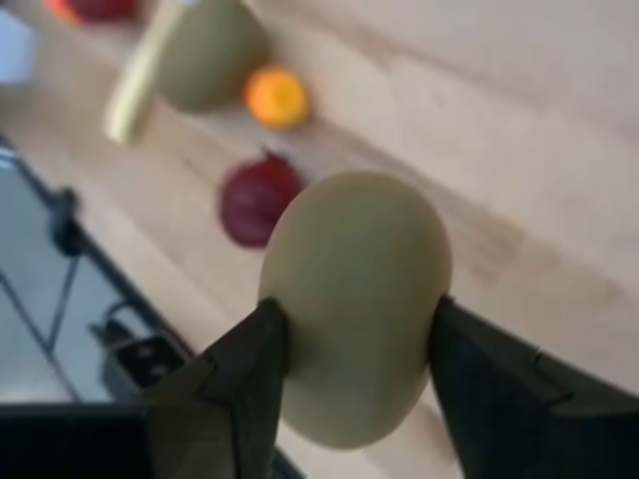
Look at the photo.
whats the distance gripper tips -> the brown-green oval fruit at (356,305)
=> 1.7 centimeters
